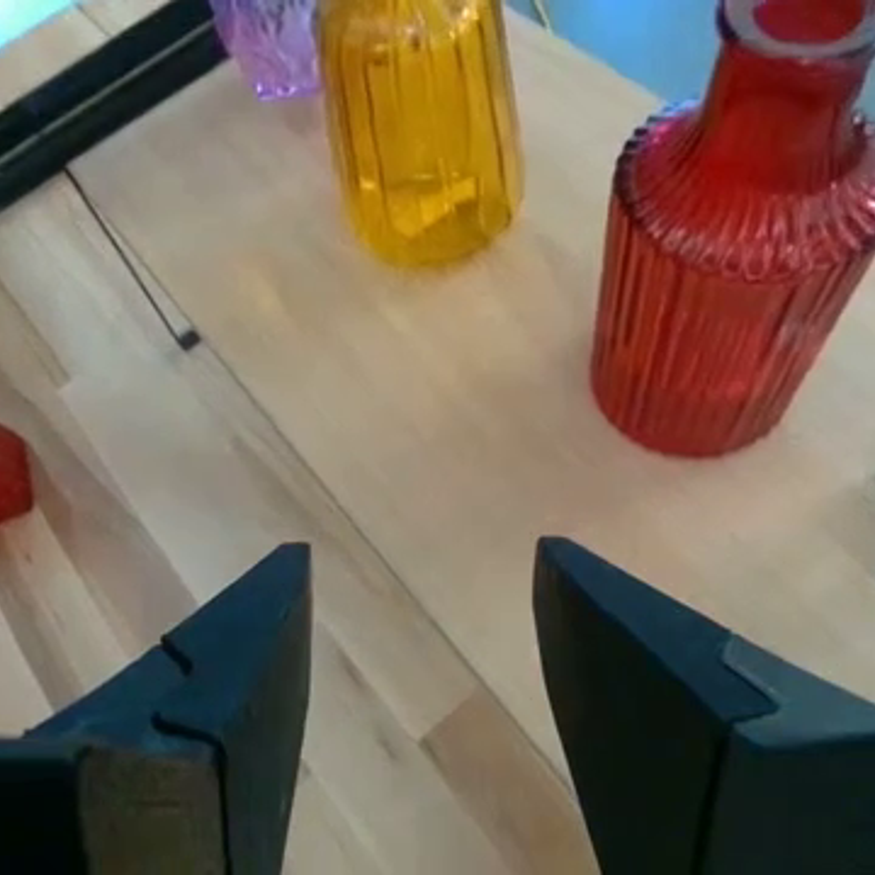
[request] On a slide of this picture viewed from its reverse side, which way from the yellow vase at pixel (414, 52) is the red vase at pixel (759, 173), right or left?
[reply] left
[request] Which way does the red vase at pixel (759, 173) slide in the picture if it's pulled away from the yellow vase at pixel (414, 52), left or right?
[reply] right
